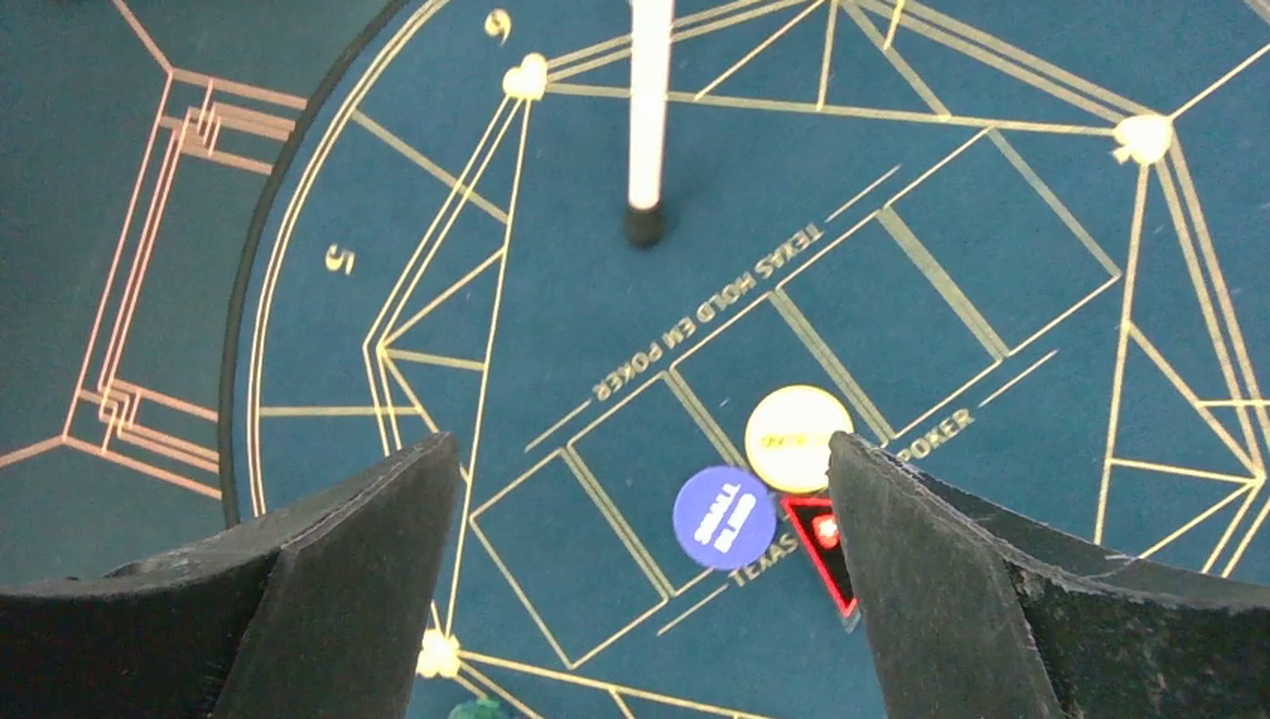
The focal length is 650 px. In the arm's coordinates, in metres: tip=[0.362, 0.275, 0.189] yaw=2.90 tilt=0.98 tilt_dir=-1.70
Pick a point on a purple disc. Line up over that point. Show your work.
Purple disc: pixel (725, 513)
Where the gripper would land: (699, 479)
Gap right in the picture ~ 0.012 m
Gap up in the picture ~ -0.016 m
Picture right, in the arm's axes = (cos(yaw), sin(yaw)) = (cos(2.90), sin(2.90)) = (-0.971, 0.239)
Picture up, in the arm's axes = (-sin(yaw), cos(yaw)) = (-0.239, -0.971)
Move = gap right * picture right + gap up * picture up = 0.012 * (-0.971, 0.239) + (-0.016) * (-0.239, -0.971) = (-0.008, 0.018) m
Goal = tip + move = (0.362, 0.275) + (-0.008, 0.018) = (0.354, 0.293) m
Length of the move = sqrt((-0.008)**2 + 0.018**2) = 0.01970 m
Lined up to begin with (within 0.02 m)? 0.01970 < 0.02, so yes
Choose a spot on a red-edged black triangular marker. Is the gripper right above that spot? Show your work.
Red-edged black triangular marker: pixel (809, 510)
Where the gripper would land: (699, 479)
Gap right in the picture ~ 0.050 m
Gap up in the picture ~ -0.014 m
Picture right, in the arm's axes = (cos(yaw), sin(yaw)) = (cos(2.90), sin(2.90)) = (-0.971, 0.239)
Picture up, in the arm's axes = (-sin(yaw), cos(yaw)) = (-0.239, -0.971)
Move = gap right * picture right + gap up * picture up = 0.050 * (-0.971, 0.239) + (-0.014) * (-0.239, -0.971) = (-0.045, 0.026) m
Goal = tip + move = (0.362, 0.275) + (-0.045, 0.026) = (0.317, 0.301) m
Length of the move = sqrt((-0.045)**2 + 0.026**2) = 0.052 m
Lined up (within 0.02 m)? 0.052 >= 0.02, so no
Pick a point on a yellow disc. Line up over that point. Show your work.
Yellow disc: pixel (800, 415)
Where the gripper would land: (699, 479)
Gap right in the picture ~ 0.048 m
Gap up in the picture ~ 0.028 m
Picture right, in the arm's axes = (cos(yaw), sin(yaw)) = (cos(2.90), sin(2.90)) = (-0.971, 0.239)
Picture up, in the arm's axes = (-sin(yaw), cos(yaw)) = (-0.239, -0.971)
Move = gap right * picture right + gap up * picture up = 0.048 * (-0.971, 0.239) + 0.028 * (-0.239, -0.971) = (-0.053, -0.016) m
Goal = tip + move = (0.362, 0.275) + (-0.053, -0.016) = (0.309, 0.259) m
Length of the move = sqrt((-0.053)**2 + (-0.016)**2) = 0.055 m
Lined up to begin with (within 0.02 m)? 0.055 >= 0.02, so no
